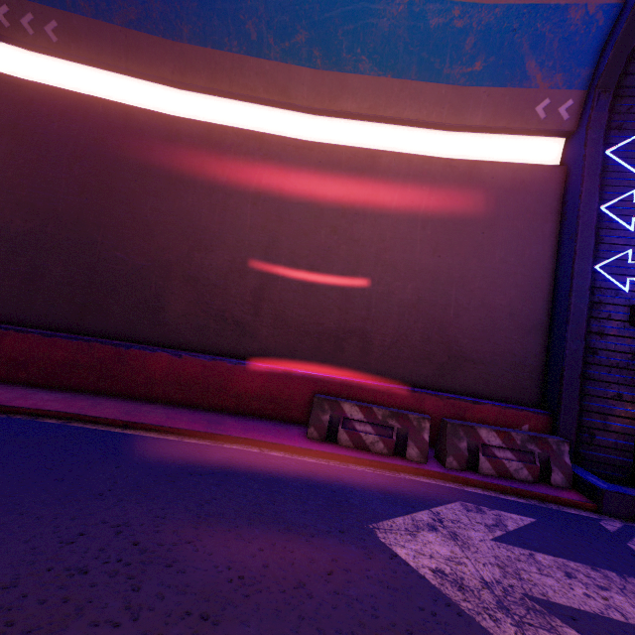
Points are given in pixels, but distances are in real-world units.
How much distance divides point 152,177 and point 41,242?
325 cm

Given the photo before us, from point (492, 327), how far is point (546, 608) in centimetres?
616

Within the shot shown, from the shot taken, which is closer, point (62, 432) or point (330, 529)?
point (330, 529)

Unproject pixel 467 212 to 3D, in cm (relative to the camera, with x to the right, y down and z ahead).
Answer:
(405, -282, 855)

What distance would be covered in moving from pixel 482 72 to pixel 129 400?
11896 mm

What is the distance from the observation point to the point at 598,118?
296 inches

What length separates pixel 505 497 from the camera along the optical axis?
563 cm

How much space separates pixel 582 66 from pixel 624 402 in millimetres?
7942

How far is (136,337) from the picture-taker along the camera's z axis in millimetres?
8359

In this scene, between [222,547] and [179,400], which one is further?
[179,400]

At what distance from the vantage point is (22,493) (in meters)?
3.59

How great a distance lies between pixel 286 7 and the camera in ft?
25.5

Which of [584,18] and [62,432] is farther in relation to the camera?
[584,18]

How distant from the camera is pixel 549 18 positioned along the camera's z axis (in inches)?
285

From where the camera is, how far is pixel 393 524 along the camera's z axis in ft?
13.7

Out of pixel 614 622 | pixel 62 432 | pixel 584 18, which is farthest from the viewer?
pixel 584 18

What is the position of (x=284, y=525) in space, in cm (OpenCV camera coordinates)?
(-39, 247, 377)

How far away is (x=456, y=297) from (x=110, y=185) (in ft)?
31.7

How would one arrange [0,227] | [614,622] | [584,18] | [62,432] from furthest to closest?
[0,227] > [584,18] > [62,432] > [614,622]

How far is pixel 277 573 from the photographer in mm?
2988

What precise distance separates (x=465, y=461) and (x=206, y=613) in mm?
5376

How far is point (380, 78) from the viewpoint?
8359 mm

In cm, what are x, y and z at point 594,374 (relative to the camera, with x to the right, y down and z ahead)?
(632, 130, 723)
